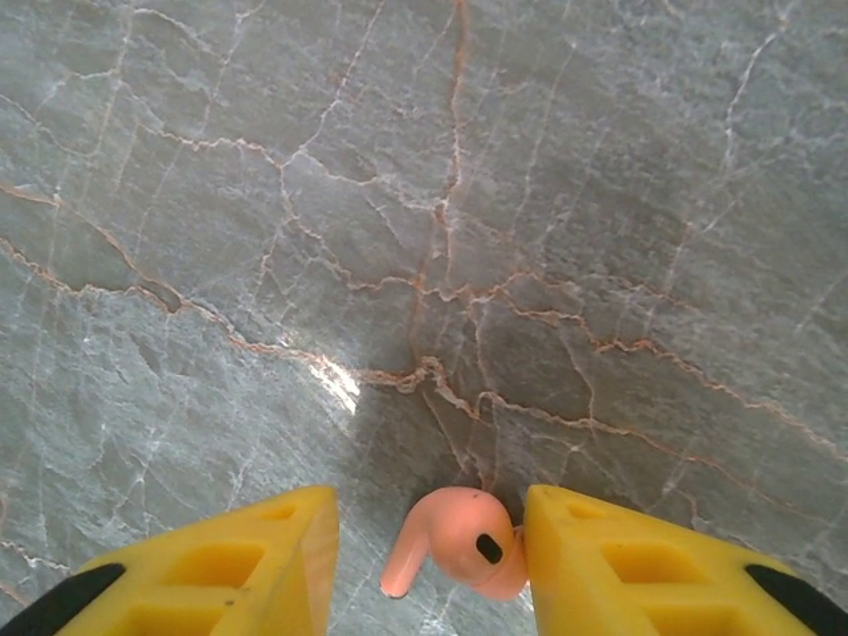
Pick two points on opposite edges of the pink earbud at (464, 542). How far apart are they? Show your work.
Real span: about 2.4 cm
Endpoints: (396, 541), (522, 544)
Apparent span = sqrt((522 - 396)^2 + (544 - 541)^2) = 126 px
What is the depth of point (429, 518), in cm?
9.4
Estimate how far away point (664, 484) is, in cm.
8.7
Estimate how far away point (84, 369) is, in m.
0.118
